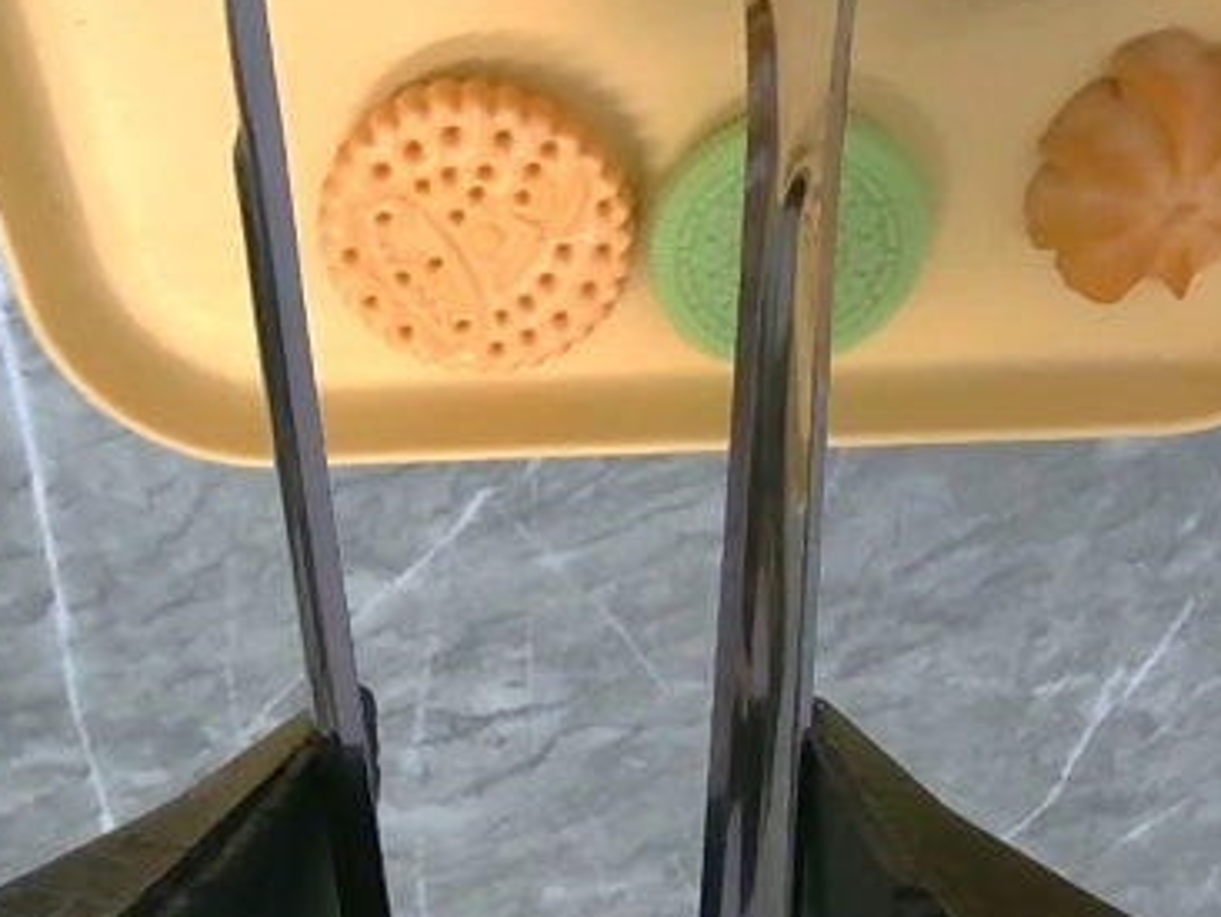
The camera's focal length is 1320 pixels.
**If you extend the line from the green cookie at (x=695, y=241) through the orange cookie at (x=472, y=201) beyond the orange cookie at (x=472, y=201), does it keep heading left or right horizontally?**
Left

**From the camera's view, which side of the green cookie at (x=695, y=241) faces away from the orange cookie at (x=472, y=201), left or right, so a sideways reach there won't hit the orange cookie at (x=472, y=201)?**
Right

